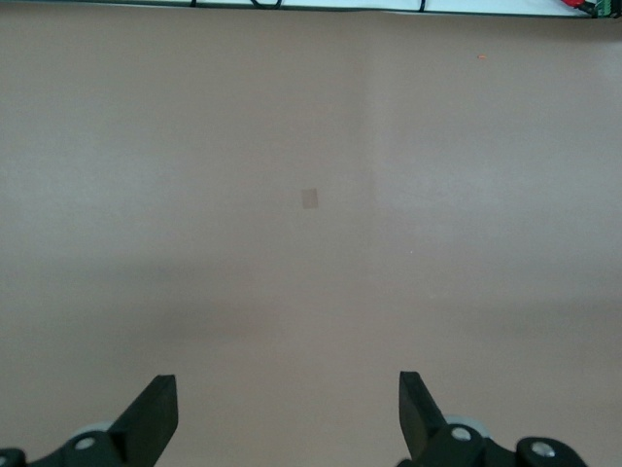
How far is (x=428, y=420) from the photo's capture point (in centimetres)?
11.3

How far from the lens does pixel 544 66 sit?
0.578m

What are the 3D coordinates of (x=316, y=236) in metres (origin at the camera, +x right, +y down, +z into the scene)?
(0.004, -0.001, 0.584)

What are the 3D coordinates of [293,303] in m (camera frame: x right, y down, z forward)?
(-0.033, 0.102, 0.590)

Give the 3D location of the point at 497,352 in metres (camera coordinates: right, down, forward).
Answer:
(0.295, 0.185, 0.603)

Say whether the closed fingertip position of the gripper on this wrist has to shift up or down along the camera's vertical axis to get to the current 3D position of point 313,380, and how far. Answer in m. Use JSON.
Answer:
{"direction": "down", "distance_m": 0.166}

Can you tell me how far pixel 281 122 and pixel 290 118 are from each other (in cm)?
1.5

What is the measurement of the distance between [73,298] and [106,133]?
10.17 inches

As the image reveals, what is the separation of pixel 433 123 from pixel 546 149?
184 mm

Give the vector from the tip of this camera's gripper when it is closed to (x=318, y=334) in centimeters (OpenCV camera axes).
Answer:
(1.7, 9.0, 43.0)

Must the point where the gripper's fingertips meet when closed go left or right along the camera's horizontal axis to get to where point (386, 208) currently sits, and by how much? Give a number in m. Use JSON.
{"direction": "right", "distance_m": 0.122}

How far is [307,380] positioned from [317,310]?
0.114 meters

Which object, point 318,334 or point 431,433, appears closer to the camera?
point 431,433

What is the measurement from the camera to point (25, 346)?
0.582 meters

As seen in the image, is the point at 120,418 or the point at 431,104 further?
the point at 431,104

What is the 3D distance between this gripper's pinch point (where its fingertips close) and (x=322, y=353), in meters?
0.449

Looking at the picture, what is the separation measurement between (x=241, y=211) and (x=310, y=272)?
0.142m

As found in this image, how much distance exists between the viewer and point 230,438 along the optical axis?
23.67 inches

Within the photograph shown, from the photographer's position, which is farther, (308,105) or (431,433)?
(308,105)

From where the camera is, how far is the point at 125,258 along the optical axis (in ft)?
1.899

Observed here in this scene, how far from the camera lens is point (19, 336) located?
581 millimetres

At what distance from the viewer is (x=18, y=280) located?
576 millimetres

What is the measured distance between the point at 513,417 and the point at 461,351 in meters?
0.144

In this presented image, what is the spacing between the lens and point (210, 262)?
583 mm

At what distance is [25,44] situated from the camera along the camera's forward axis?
55.4cm
